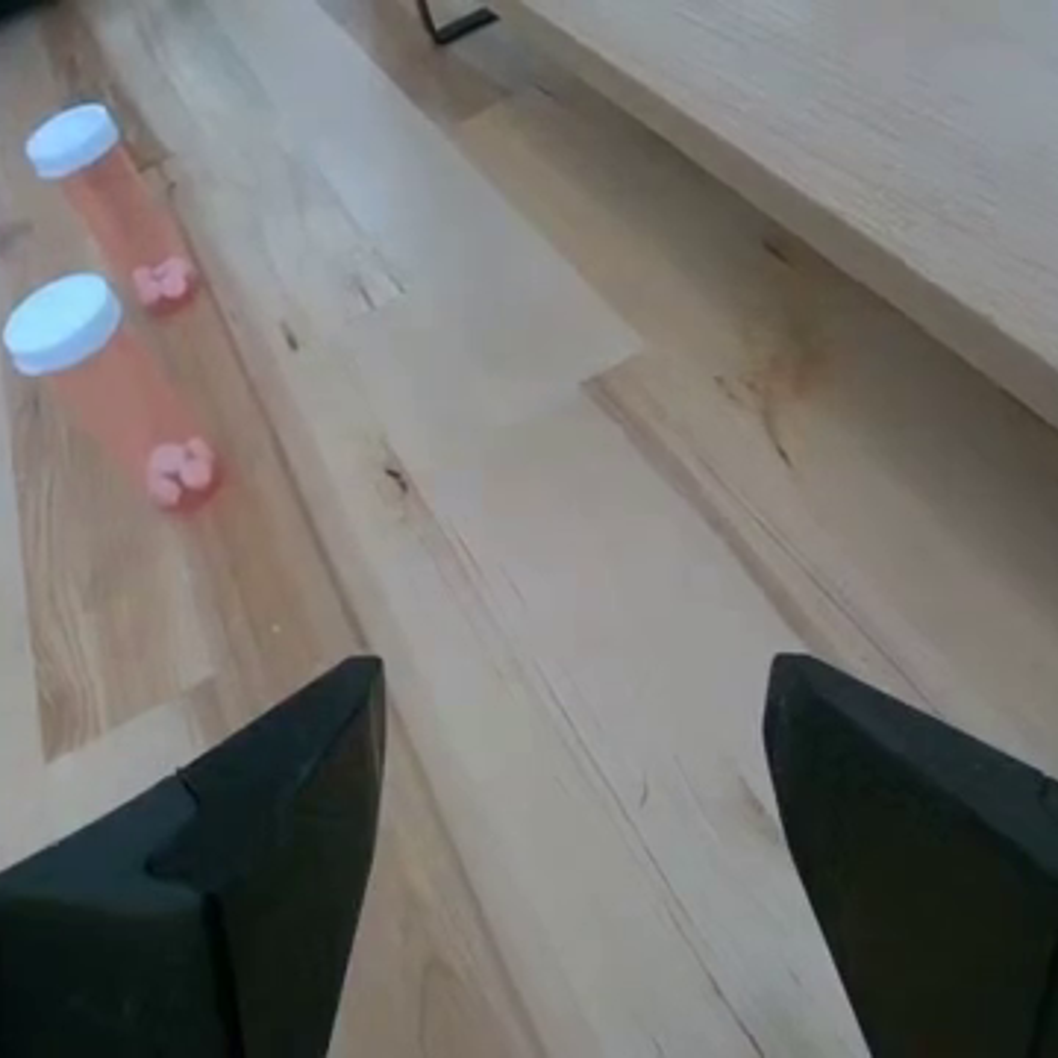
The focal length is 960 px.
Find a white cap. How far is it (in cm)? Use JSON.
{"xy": [60, 324], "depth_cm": 21.7}
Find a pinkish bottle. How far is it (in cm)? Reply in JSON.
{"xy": [74, 148], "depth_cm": 27.8}
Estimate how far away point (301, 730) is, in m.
0.084
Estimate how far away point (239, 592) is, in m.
0.236
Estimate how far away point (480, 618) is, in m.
0.210
